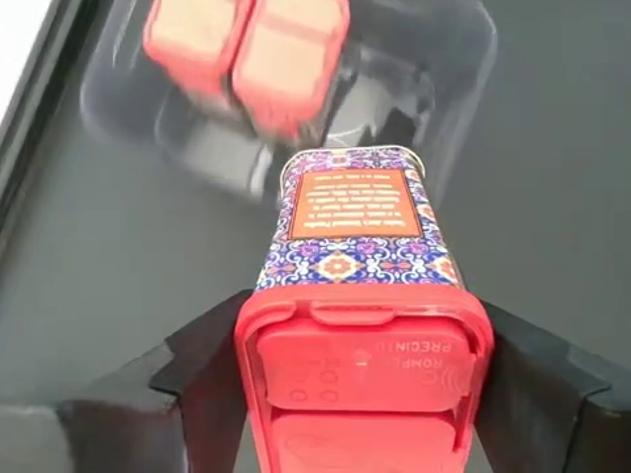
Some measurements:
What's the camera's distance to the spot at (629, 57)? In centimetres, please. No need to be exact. ~30 centimeters
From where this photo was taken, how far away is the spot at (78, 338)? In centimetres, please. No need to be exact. ~30 centimeters
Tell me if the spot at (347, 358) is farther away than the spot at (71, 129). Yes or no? no
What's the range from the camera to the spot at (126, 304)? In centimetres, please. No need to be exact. ~30 centimeters
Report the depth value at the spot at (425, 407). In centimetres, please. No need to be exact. ~8 centimeters
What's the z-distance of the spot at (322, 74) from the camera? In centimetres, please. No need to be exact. ~22 centimeters
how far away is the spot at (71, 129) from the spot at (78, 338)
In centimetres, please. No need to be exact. ~15 centimeters
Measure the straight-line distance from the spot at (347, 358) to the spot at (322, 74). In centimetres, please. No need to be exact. ~17 centimeters
